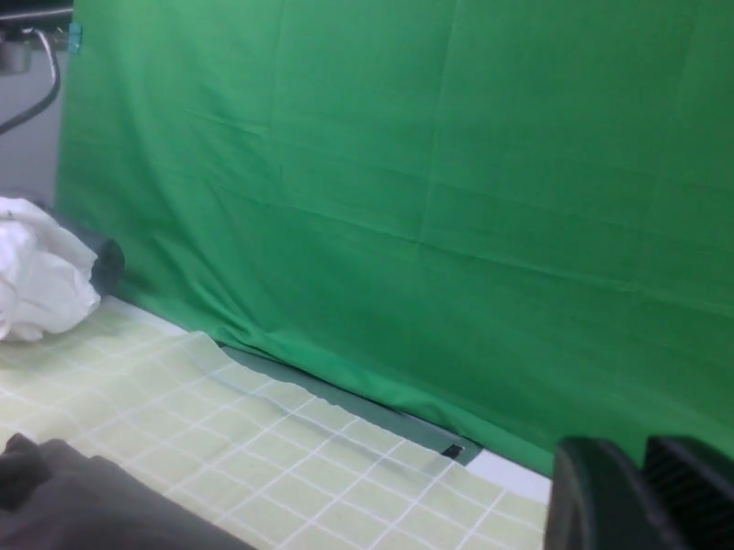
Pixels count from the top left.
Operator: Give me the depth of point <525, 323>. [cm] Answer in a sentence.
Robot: The distance from the camera to point <525, 323> is 75.2cm.
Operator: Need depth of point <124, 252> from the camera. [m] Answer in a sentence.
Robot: From the viewpoint of this photo, point <124, 252> is 0.991m away.
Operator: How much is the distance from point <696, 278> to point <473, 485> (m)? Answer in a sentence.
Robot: The estimated distance from point <473, 485> to point <696, 278> is 0.248m.
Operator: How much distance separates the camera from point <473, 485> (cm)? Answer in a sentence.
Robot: Relative to the camera, point <473, 485> sits at a depth of 71.2cm.
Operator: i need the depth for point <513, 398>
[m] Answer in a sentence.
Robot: The range from the camera to point <513, 398> is 0.772m.
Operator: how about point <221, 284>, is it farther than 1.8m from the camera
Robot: no
